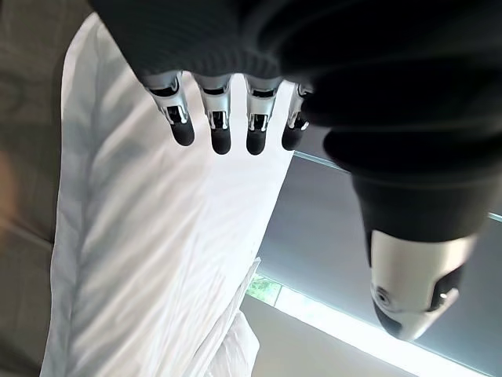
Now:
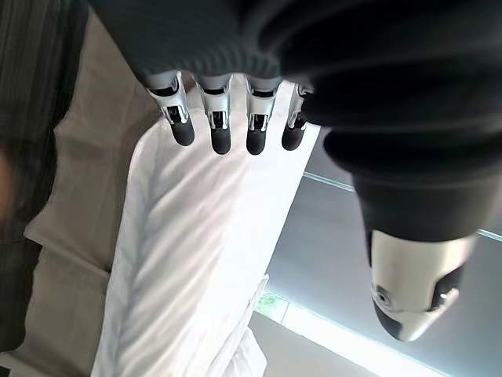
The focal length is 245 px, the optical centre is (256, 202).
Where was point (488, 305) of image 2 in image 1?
[485, 283]
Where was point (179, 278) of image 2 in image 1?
[138, 248]
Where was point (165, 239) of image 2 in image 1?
[114, 196]
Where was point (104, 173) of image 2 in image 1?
[38, 115]
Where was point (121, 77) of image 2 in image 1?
out of view
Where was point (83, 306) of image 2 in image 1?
[29, 287]
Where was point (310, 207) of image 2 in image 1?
[303, 186]
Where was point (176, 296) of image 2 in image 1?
[137, 271]
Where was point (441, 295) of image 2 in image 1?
on the gripper
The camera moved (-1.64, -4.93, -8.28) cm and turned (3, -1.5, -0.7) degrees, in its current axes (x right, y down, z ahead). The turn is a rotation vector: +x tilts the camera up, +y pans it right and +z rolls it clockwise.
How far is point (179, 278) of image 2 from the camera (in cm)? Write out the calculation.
In image 1: (138, 248)
Lens distortion: small
Without the rotation = (138, 248) rotated by (-3, 1.5, 0.7) degrees = (144, 259)
Parallax in x = 144 - 179 = -35 px
Pixels from centre = 144 - 256 = -112 px
Depth = (focal length * move right - pixels from centre * move ahead) / parallax = (245 * (-1.64) - (-112) * (-8.28)) / (-35) = (-401.8 - 927.36) / (-35) = -1329.16 / (-35) = 38.0 cm
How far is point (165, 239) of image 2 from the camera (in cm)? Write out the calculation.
In image 1: (114, 196)
Lens distortion: small
Without the rotation = (114, 196) rotated by (-3, 1.5, 0.7) degrees = (122, 207)
Parallax in x = 122 - 165 = -43 px
Pixels from centre = 122 - 256 = -134 px
Depth = (focal length * move right - pixels from centre * move ahead) / parallax = (245 * (-1.64) - (-134) * (-8.28)) / (-43) = (-401.8 - 1109.52) / (-43) = -1511.32 / (-43) = 35.1 cm
